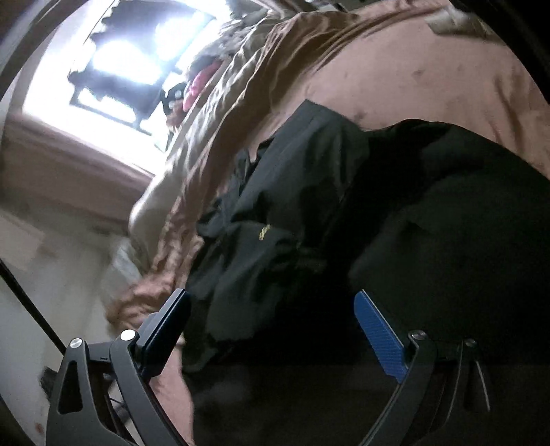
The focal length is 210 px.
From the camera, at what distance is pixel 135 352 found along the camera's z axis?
57mm

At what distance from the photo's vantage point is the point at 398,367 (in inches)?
2.18

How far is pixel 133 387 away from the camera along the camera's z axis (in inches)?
1.48

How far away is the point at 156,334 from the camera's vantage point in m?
0.07
